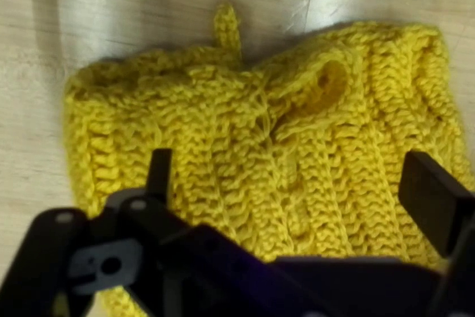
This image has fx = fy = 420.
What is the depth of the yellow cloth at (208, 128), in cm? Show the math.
Actual size: about 19.6 cm
Opposite edges: (64, 114), (466, 154)
Apparent size = sqrt((466 - 64)^2 + (154 - 114)^2) = 404 px
Distance = focal length * actual size / apparent size = 420 * 19.6 / 404 = 20.4 cm
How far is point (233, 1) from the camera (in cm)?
20.7
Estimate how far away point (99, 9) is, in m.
0.202
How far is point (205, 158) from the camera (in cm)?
18.7
